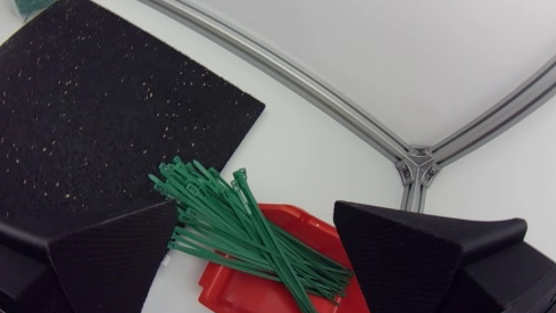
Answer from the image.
Query: What's the 3D distance the point at (235,51) to the point at (118,99)? [cm] A rough figure will do. Return JSON.
Result: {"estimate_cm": 26}
Query: Does the point at (284,261) or the point at (235,51) sit farther from the camera? Return JSON.
Result: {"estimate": "point at (235,51)"}
Query: Length of the straight line joining the point at (397,293) and the point at (134,192)? [cm] A rough figure will do. Return JSON.
Result: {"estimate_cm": 35}
Query: Which is nearer to us in this shot, the point at (288,138) or the point at (379,288)? Return JSON.
Result: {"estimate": "point at (379,288)"}
Query: distance from the point at (288,138) to the point at (284,261)? [cm] A rough figure will do. Return JSON.
Result: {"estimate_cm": 23}
Query: For the point at (134,192) and the point at (397,293), whose distance to the camera is larger? Return JSON.
Result: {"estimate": "point at (134,192)"}
Query: I'd like the distance from the camera to the point at (118,99). [cm] A rough figure will do. Return JSON.
Result: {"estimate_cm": 36}
